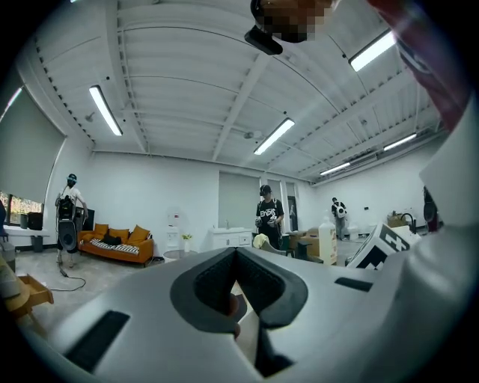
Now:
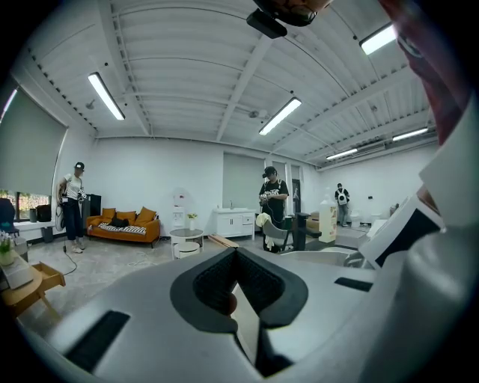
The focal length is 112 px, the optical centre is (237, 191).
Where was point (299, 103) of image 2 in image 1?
[292, 123]
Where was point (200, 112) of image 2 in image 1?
[196, 132]
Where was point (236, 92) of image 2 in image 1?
[232, 113]
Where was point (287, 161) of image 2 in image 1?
[282, 178]
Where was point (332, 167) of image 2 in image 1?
[326, 182]
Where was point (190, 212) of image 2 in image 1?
[185, 232]
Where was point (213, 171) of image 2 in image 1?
[209, 191]
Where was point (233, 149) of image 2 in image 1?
[228, 169]
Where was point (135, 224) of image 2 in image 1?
[128, 242]
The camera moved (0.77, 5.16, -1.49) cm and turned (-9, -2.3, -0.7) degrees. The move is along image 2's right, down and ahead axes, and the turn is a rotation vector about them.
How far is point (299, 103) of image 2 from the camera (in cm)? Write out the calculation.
Match in image 1: (292, 123)
Lens distortion: too large to triangulate
Depth ≈ 139.1 cm
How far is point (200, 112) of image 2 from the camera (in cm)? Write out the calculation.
Match in image 1: (196, 132)
Lens distortion: too large to triangulate
Depth ≈ 206.1 cm
